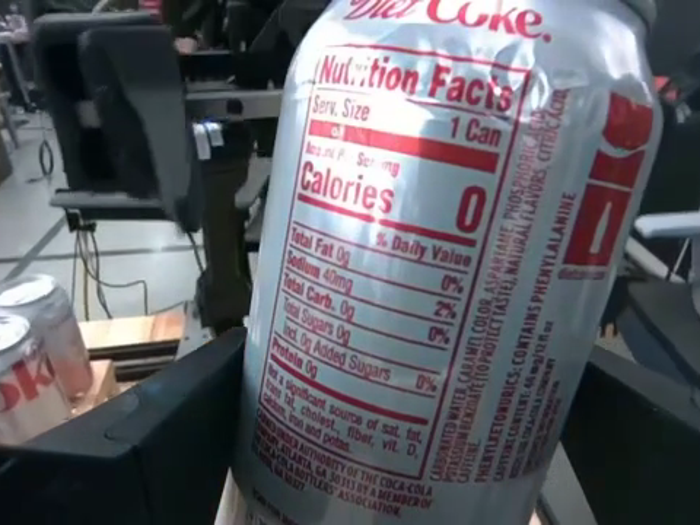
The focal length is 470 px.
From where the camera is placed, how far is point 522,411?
7.2 cm

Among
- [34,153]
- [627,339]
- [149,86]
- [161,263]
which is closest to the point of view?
[149,86]

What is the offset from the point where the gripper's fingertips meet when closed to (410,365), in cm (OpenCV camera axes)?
(-0.2, -0.5, -4.0)

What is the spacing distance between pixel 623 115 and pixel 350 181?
0.04 meters

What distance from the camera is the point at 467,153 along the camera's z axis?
0.209ft

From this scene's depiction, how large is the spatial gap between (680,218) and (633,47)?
1.62 metres

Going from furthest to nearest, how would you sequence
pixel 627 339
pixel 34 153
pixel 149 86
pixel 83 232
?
pixel 34 153 → pixel 627 339 → pixel 83 232 → pixel 149 86

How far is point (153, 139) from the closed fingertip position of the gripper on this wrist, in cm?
8.9

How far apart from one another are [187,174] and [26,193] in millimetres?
4434

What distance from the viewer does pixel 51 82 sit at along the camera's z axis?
6.12 inches

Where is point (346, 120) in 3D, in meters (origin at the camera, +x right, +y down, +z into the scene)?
(-0.001, -0.021, 0.069)

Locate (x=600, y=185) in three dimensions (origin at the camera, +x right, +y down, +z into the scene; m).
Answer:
(0.035, -0.011, 0.066)

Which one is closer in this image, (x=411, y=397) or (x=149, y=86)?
(x=411, y=397)

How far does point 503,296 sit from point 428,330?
0.01m

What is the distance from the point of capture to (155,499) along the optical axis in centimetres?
6.3

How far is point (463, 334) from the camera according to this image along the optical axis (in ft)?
0.22

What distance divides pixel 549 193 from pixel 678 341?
1427 millimetres

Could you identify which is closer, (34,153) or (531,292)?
(531,292)

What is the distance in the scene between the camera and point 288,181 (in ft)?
0.25

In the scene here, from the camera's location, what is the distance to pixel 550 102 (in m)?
0.06

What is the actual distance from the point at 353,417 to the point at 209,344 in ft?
0.12

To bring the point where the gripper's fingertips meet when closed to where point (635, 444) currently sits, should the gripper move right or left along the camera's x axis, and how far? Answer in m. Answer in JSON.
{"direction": "right", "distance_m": 0.034}

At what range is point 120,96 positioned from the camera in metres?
0.15

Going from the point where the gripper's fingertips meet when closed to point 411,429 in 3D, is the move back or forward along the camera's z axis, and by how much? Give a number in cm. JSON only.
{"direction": "back", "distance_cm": 3.8}

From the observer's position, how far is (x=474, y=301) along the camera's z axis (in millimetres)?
67

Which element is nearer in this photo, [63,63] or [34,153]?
[63,63]

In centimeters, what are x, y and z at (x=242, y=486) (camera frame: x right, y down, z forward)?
(-2.0, 4.1, 8.6)
